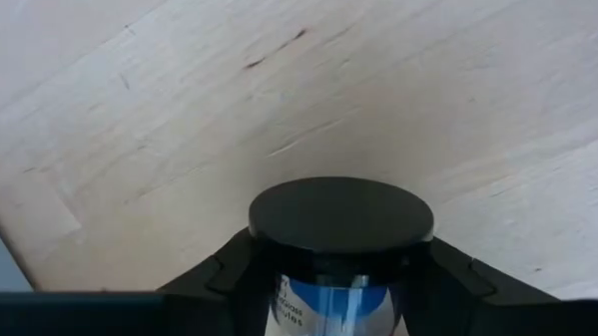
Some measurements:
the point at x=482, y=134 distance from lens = 9.0 centimetres
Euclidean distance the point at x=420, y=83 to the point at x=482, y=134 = 2.3 centimetres
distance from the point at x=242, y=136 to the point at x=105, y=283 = 8.3 centimetres
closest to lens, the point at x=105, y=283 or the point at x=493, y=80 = the point at x=493, y=80
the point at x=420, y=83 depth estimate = 8.8 centimetres
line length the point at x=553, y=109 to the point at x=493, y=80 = 1.8 centimetres
